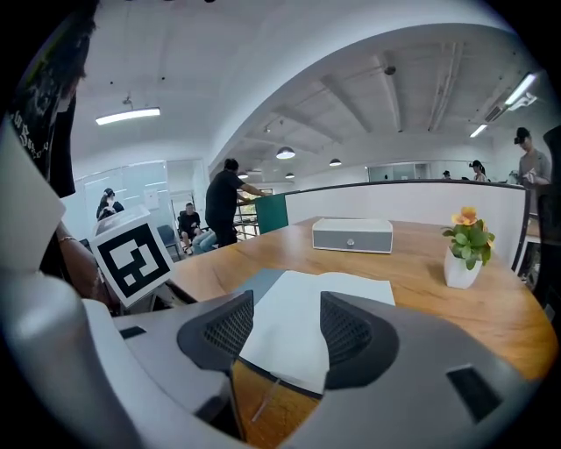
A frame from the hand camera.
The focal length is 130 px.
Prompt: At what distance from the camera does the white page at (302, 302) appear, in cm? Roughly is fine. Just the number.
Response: 21

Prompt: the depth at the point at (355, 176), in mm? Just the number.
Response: 4954

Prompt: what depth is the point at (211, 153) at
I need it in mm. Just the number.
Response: 2931

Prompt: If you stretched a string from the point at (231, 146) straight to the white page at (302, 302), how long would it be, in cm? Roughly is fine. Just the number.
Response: 301

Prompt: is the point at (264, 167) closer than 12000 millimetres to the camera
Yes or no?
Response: Yes.

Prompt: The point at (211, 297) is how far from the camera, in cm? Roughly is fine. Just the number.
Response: 25

